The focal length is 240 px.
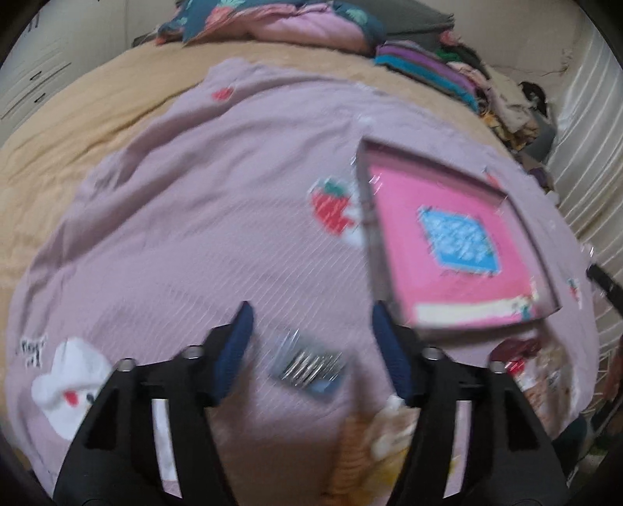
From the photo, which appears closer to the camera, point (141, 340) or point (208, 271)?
point (141, 340)

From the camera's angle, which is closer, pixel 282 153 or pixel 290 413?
pixel 290 413

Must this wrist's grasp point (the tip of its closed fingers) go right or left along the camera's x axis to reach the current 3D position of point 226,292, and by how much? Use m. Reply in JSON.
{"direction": "left", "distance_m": 0.059}

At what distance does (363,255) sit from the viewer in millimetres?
209

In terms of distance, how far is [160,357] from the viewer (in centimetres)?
12.3

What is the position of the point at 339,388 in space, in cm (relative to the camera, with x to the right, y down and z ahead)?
(1.9, 9.4, 14.0)

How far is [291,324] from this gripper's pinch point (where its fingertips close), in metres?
0.035

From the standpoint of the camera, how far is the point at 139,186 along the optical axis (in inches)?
7.03

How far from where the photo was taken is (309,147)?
269 millimetres

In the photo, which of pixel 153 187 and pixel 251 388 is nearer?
pixel 251 388

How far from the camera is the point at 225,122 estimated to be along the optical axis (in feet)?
0.845

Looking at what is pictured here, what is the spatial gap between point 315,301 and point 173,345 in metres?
0.106

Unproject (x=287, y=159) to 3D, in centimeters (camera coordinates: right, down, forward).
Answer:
(-2.5, -9.7, 24.9)

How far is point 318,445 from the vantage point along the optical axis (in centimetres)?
11.7

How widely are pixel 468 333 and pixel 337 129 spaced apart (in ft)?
0.996

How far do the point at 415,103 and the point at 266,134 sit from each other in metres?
0.562

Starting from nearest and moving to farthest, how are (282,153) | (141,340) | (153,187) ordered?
(141,340), (153,187), (282,153)

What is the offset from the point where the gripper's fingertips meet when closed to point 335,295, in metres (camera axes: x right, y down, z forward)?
(0.019, 0.001, 0.049)

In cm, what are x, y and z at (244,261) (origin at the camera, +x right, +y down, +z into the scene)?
(-5.0, 1.0, 17.7)

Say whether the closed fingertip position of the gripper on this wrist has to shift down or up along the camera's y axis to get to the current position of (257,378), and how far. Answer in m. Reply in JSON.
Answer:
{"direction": "down", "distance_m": 0.047}

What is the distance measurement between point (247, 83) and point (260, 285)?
14.10 inches

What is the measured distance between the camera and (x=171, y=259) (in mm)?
165

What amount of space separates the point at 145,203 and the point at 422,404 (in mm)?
247

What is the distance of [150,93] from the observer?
34.7 centimetres

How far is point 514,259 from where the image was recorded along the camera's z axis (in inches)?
10.44

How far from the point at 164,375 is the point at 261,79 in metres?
0.455

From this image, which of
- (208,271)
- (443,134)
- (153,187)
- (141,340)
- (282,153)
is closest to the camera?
(141,340)
